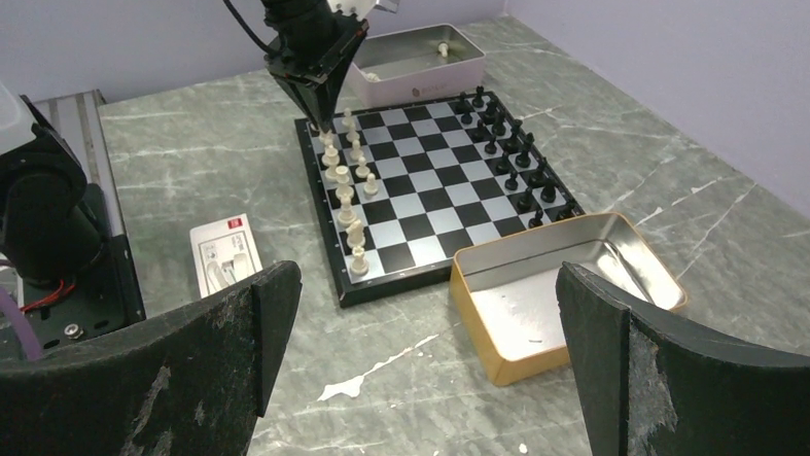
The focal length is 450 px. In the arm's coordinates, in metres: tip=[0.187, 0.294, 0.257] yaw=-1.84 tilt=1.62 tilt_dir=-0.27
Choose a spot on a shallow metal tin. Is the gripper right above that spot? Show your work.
Shallow metal tin: at (504, 270)
Going straight down, the gripper lands: below the image
Offset right in the image ≈ 0.088 m
Offset up in the image ≈ 0.180 m
Image right, in the arm's axes = (cos(yaw), sin(yaw)) = (cos(-1.84), sin(-1.84)) = (-0.266, -0.964)
Image up, in the arm's axes = (-sin(yaw), cos(yaw)) = (0.964, -0.266)
Move = offset right × image right + offset up × image up = 0.088 × (-0.266, -0.964) + 0.180 × (0.964, -0.266) = (0.150, -0.133) m
Goal = tip + move = (0.187, 0.294) + (0.150, -0.133) = (0.337, 0.161) m
Length of the move = √(0.150² + (-0.133)²) = 0.200 m
Lined up (within 0.02 m)? 0.200 ≥ 0.02, so no
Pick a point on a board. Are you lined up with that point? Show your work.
Board: at (444, 208)
Going straight down, the gripper lands: below the image
Offset right in the image ≈ 0.026 m
Offset up in the image ≈ 0.252 m
Image right, in the arm's axes = (cos(yaw), sin(yaw)) = (cos(-1.84), sin(-1.84)) = (-0.266, -0.964)
Image up, in the arm's axes = (-sin(yaw), cos(yaw)) = (0.964, -0.266)
Move = offset right × image right + offset up × image up = 0.026 × (-0.266, -0.964) + 0.252 × (0.964, -0.266) = (0.236, -0.092) m
Goal = tip + move = (0.187, 0.294) + (0.236, -0.092) = (0.423, 0.202) m
Length of the move = √(0.236² + (-0.092)²) = 0.253 m
Lined up (within 0.02 m)? 0.253 ≥ 0.02, so no
